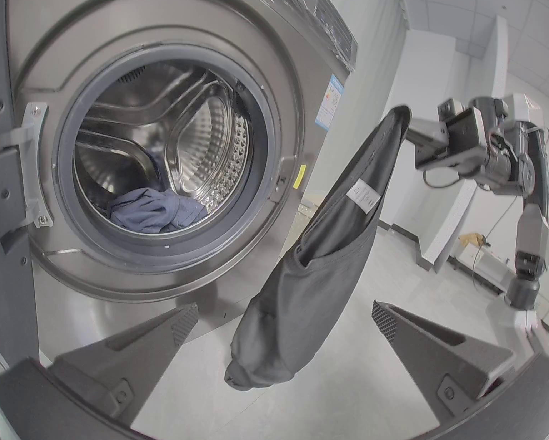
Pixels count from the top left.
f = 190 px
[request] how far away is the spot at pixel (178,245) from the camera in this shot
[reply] 12.8 in
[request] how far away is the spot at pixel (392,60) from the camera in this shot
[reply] 60.4 in
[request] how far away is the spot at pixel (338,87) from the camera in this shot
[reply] 13.1 in
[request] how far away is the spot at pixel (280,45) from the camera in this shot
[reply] 8.0 in
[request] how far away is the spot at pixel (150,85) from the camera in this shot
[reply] 12.7 in
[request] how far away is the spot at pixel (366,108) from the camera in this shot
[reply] 64.5 in
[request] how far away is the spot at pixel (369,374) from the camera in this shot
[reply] 17.8 in
